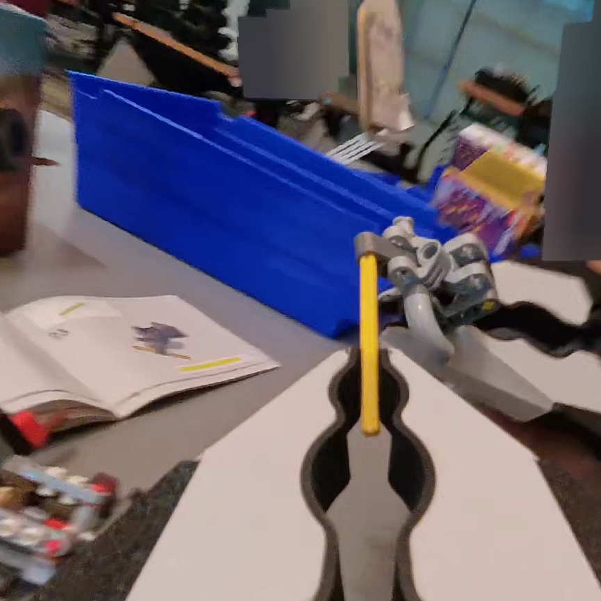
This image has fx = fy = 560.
camera-to-grey connector assembly at 427,264 distance - 6.4 in
foreground pick, the surface at 112,150 vs the thin yellow axle at 368,333 - the thin yellow axle at 368,333
the surface at 21,489 depth value - 8.3 in
the surface at 202,527 range from camera - 3.2 in
greater camera distance (the surface at 243,250, the surface at 518,195) - the surface at 518,195
the surface at 244,432 depth estimate - 4.0 in
